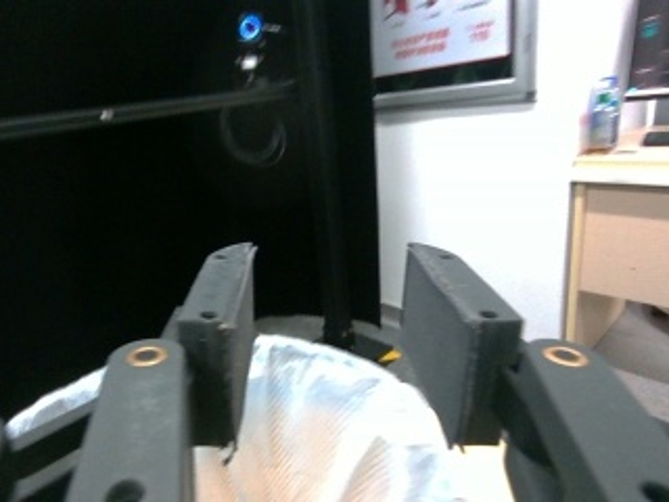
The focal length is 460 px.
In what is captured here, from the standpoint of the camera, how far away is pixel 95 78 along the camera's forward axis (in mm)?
1116

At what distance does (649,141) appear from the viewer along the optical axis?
143.1cm

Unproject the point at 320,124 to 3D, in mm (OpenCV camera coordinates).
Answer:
(-48, -422, 1518)

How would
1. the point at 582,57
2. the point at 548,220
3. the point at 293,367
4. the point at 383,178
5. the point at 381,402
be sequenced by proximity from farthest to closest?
the point at 383,178, the point at 548,220, the point at 582,57, the point at 293,367, the point at 381,402

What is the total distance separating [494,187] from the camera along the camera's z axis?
1.546 m

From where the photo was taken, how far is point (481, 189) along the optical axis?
157.7cm

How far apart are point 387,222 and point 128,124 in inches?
42.12

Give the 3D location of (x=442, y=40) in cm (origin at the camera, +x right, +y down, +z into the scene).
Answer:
(33.6, -66.4, 146.6)

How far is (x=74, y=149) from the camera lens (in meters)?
1.120

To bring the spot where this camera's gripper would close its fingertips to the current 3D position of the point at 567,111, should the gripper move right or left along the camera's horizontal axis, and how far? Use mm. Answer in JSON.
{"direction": "right", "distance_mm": 647}

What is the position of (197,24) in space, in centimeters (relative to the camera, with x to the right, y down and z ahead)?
(-40.0, -66.3, 128.8)

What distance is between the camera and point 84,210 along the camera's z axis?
1174 mm

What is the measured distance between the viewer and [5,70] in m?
0.973

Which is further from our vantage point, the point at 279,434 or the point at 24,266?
the point at 24,266

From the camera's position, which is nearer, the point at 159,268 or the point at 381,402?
the point at 381,402

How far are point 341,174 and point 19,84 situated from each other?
98.6cm

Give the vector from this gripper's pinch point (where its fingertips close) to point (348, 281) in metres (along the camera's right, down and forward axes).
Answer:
(0.050, 0.111, 1.661)

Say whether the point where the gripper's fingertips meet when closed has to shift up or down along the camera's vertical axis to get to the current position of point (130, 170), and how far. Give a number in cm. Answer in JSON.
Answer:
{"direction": "up", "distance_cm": 23.6}

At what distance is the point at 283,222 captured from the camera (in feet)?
5.505

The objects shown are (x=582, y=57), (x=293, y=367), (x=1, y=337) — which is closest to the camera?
(x=293, y=367)

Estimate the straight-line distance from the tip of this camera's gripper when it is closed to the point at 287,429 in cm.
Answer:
21.2

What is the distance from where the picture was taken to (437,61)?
1502 millimetres

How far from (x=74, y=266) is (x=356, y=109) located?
3.214 ft

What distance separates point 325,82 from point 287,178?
359 mm

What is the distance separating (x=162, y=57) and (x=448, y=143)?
0.960 m

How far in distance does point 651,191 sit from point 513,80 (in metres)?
0.471

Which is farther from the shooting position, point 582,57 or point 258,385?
point 582,57
